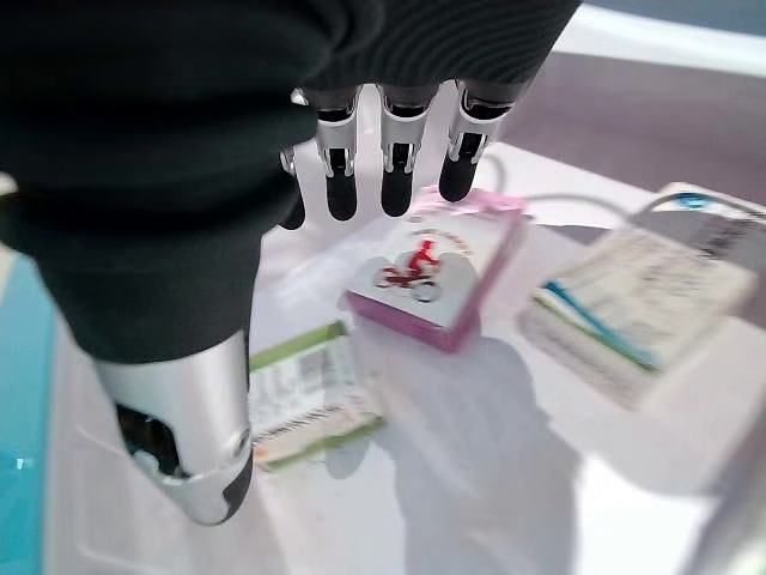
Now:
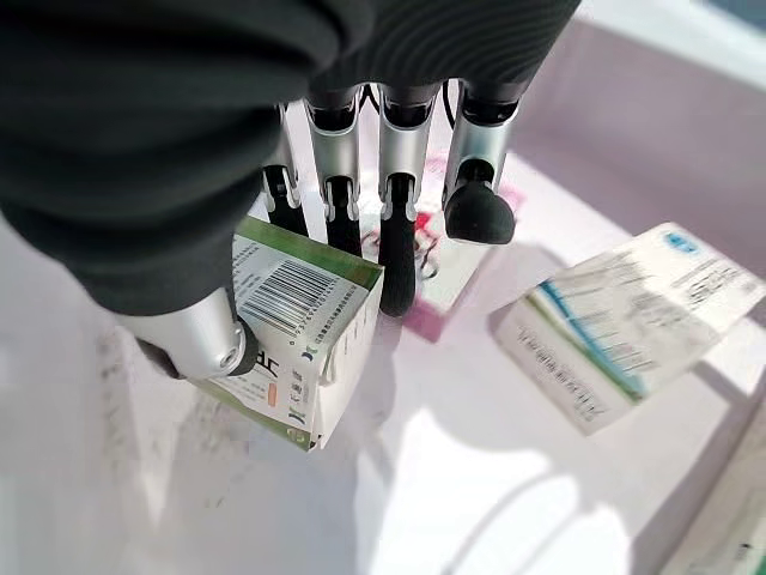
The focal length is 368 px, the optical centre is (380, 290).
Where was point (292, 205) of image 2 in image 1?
moved
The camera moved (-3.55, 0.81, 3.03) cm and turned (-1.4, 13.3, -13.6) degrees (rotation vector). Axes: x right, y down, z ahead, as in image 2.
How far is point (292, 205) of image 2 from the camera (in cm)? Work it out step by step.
In image 1: it moved, so can't triangulate
Depth ≈ 13.4 cm
